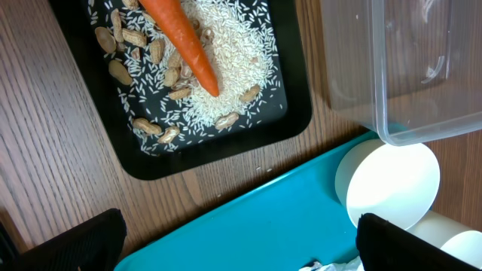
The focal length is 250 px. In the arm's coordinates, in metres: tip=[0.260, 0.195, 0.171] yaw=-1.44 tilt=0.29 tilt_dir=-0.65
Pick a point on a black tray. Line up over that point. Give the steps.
Black tray: pixel (147, 168)
Spot straight below the gripper: (207, 126)
Gap right in the image ≈ -0.060 m
Gap up in the image ≈ -0.036 m
Image right, in the arm's axes = (cos(yaw), sin(yaw)) = (cos(-1.44), sin(-1.44)) = (0.130, -0.991)
Image up, in the arm's axes = (-sin(yaw), cos(yaw)) = (0.991, 0.130)
Move = gap right * image right + gap up * image up = -0.060 * (0.130, -0.991) + (-0.036) * (0.991, 0.130) = (-0.043, 0.055) m
New position = tip + move = (0.260, 0.195) + (-0.043, 0.055) = (0.217, 0.250) m
Length of the move = sqrt((-0.043)^2 + 0.055^2) = 0.070 m
Lined up before the move (within 0.02 m)? 0.070 >= 0.02, so no
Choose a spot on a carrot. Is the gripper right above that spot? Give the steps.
Carrot: pixel (179, 26)
Spot straight below the gripper: (207, 126)
Gap right in the image ≈ -0.023 m
Gap up in the image ≈ 0.094 m
Image right, in the arm's axes = (cos(yaw), sin(yaw)) = (cos(-1.44), sin(-1.44)) = (0.130, -0.991)
Image up, in the arm's axes = (-sin(yaw), cos(yaw)) = (0.991, 0.130)
Move = gap right * image right + gap up * image up = -0.023 * (0.130, -0.991) + 0.094 * (0.991, 0.130) = (0.090, 0.035) m
New position = tip + move = (0.260, 0.195) + (0.090, 0.035) = (0.350, 0.230) m
Length of the move = sqrt(0.090^2 + 0.035^2) = 0.097 m
Lined up (within 0.02 m)? 0.097 >= 0.02, so no
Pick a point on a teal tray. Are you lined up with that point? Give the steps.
Teal tray: pixel (283, 226)
Spot straight below the gripper: (207, 126)
Gap right in the image ≈ 0.094 m
Gap up in the image ≈ -0.135 m
Image right, in the arm's axes = (cos(yaw), sin(yaw)) = (cos(-1.44), sin(-1.44)) = (0.130, -0.991)
Image up, in the arm's axes = (-sin(yaw), cos(yaw)) = (0.991, 0.130)
Move = gap right * image right + gap up * image up = 0.094 * (0.130, -0.991) + (-0.135) * (0.991, 0.130) = (-0.122, -0.111) m
New position = tip + move = (0.260, 0.195) + (-0.122, -0.111) = (0.138, 0.084) m
Length of the move = sqrt((-0.122)^2 + (-0.111)^2) = 0.165 m
Lined up (within 0.02 m)? 0.165 >= 0.02, so no
